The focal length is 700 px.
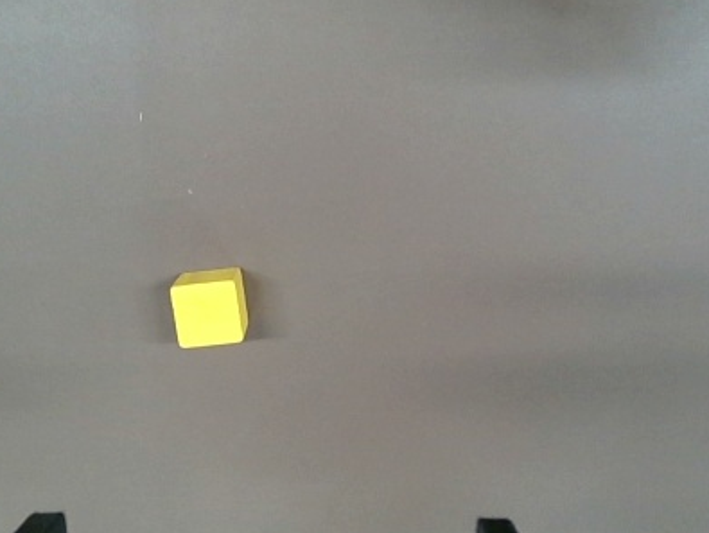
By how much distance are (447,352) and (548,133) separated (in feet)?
0.641

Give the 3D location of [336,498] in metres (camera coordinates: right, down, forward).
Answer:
(-0.017, 0.208, 0.618)

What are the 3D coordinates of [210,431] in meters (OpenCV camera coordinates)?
(-0.125, 0.144, 0.596)

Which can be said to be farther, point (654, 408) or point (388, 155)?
point (654, 408)

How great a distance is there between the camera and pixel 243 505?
0.614 metres

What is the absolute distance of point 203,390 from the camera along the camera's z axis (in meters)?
0.587

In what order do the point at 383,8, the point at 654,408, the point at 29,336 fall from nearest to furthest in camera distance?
the point at 383,8, the point at 29,336, the point at 654,408

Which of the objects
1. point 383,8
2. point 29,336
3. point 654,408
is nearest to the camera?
point 383,8

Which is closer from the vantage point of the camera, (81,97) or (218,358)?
(81,97)

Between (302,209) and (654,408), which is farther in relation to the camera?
(654,408)

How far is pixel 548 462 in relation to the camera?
2.037 ft

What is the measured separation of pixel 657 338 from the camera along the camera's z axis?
599mm

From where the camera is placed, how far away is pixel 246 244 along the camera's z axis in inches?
22.07

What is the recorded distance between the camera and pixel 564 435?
2.019 ft

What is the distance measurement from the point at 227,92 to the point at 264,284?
15.5 cm

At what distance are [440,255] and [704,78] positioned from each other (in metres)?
0.245

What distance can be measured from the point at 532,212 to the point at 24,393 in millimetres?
453

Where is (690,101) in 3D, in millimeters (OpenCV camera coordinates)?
(262, -129, 555)

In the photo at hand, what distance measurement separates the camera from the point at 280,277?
56.8cm

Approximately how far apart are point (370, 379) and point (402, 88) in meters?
0.240

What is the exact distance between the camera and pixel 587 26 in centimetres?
53.8

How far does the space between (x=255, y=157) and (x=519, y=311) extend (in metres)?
0.252

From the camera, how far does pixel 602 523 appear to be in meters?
0.639
